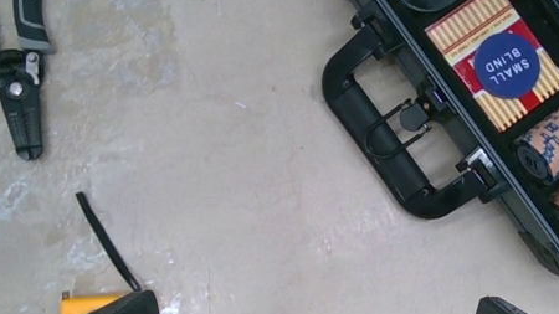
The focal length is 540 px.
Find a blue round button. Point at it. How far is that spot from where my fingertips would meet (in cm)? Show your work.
Where the fingertips would meet: at (315, 304), depth ≈ 14.8 cm
Blue round button: at (504, 57), depth ≈ 38.0 cm
Ahead = object depth - fingertip depth = 38.0 - 14.8 = 23.2 cm
Right of the fingertips ≈ 12.3 cm
Down from the fingertips ≈ -13.7 cm
Total distance = √(ahead² + right² + down²) = √(23.2² + 12.3² + (-13.7)²) = 29.6 cm
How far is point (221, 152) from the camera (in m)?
0.388
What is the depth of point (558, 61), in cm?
39.6
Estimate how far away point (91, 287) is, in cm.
37.4
